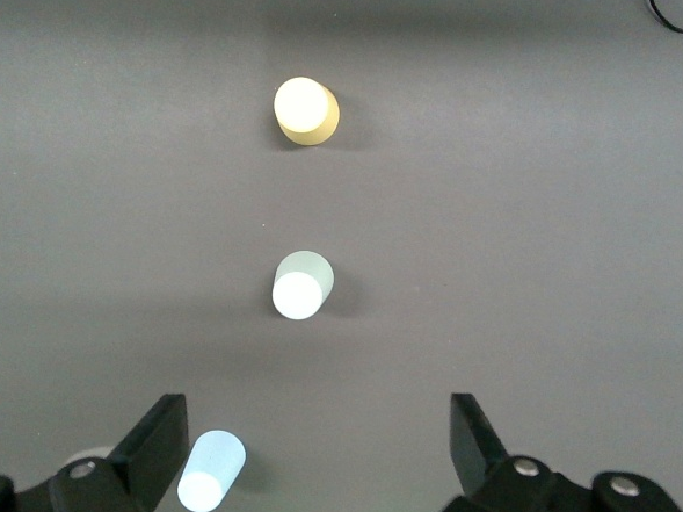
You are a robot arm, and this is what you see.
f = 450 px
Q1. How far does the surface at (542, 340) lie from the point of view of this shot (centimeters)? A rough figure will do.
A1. 60 cm.

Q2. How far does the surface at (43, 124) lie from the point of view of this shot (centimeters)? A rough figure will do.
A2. 56 cm.

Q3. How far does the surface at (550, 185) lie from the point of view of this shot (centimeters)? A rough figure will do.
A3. 56 cm.

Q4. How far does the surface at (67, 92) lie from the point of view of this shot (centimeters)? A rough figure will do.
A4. 56 cm.

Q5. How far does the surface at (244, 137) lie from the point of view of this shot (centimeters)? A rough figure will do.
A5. 56 cm.

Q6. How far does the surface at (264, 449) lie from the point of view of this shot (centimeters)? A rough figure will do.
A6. 64 cm.

